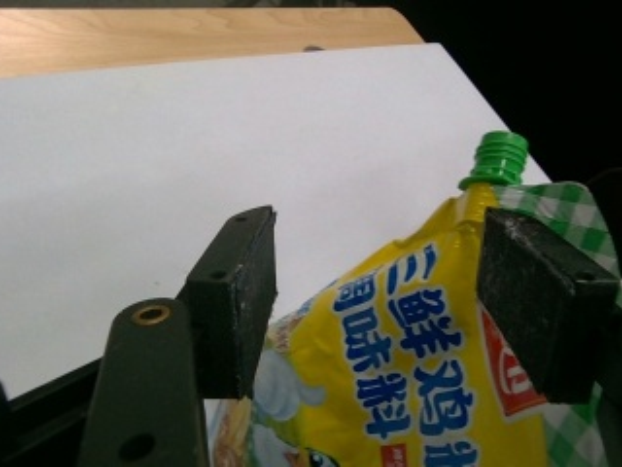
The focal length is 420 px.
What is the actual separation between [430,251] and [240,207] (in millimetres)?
188

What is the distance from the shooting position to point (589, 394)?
0.07 metres

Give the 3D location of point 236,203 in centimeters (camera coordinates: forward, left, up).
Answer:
(30.5, 5.3, 2.1)

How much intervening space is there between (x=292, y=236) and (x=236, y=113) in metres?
0.12

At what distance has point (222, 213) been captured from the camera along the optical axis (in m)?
0.30

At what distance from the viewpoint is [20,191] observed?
9.46 inches

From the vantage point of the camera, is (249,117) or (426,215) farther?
(426,215)

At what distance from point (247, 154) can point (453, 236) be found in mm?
229

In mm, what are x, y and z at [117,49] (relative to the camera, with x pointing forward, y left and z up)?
(347, 155, 148)

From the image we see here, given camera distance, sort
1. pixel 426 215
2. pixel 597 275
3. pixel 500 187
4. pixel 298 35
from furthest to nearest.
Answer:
pixel 298 35 > pixel 426 215 > pixel 500 187 > pixel 597 275

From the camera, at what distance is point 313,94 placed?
408 mm

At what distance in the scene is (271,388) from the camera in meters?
0.17

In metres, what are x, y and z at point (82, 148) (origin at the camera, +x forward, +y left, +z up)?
(0.270, 0.141, 0.053)

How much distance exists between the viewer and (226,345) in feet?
0.26

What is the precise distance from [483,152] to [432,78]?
45.8 centimetres

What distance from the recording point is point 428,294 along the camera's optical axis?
0.13m

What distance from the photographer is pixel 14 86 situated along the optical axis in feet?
0.88

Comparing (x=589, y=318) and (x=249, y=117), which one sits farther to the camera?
(x=249, y=117)

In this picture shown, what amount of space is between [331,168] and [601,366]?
0.31m

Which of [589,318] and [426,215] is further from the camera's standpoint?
[426,215]

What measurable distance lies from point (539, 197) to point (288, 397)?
0.12 meters

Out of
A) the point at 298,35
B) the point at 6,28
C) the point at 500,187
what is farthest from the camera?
the point at 298,35

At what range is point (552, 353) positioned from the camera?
0.230ft
